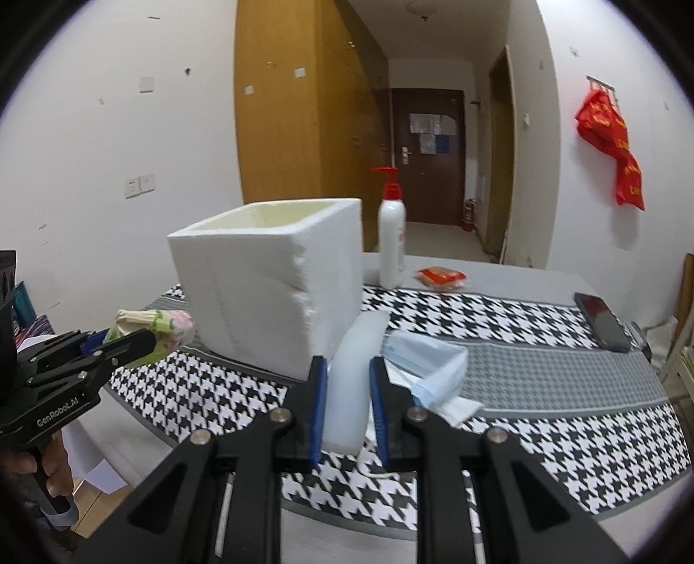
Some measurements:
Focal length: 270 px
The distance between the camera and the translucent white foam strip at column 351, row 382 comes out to 11.6 centimetres.
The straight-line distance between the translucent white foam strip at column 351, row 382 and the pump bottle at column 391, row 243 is 32.3 centimetres.
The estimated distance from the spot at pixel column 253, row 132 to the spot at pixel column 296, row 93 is 37.8 centimetres.
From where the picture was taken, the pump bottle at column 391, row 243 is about 40.8 centimetres away.
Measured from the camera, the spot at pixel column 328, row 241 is 25.1 centimetres away.
